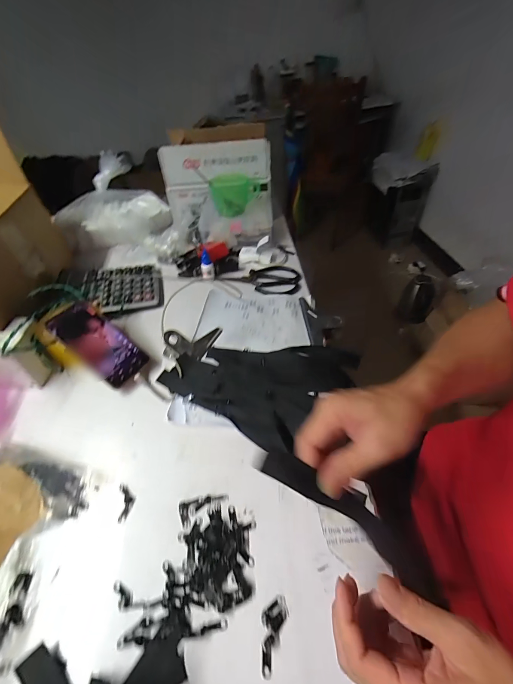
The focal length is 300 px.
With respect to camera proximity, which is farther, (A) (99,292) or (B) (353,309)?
(B) (353,309)

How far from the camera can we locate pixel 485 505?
363mm

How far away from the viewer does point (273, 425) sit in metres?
0.388

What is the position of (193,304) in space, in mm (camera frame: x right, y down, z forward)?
(-128, -76, 610)

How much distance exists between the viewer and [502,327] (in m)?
0.332

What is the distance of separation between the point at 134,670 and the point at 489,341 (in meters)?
0.466

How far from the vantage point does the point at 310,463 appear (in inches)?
10.20

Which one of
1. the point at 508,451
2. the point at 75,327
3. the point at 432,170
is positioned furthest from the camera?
the point at 432,170

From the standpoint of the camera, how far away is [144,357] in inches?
19.57

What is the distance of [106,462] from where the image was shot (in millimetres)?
395

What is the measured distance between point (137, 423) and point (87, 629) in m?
0.215

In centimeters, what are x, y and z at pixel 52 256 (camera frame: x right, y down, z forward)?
(-45.0, -18.9, 66.1)

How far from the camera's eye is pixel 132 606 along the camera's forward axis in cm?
29.5

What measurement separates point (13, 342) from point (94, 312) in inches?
4.68

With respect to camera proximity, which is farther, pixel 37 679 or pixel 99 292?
pixel 99 292

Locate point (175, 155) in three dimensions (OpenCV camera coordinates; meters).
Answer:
(-0.195, -0.452, 0.727)

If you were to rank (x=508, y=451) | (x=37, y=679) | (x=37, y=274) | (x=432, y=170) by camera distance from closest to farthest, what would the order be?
(x=37, y=679)
(x=508, y=451)
(x=37, y=274)
(x=432, y=170)

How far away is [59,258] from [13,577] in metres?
0.604

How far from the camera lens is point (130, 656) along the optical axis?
0.883ft

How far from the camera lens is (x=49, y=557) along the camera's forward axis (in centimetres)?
33.0

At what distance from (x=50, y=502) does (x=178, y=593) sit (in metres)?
0.196

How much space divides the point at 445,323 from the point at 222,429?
4.123ft

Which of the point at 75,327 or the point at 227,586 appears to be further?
the point at 75,327
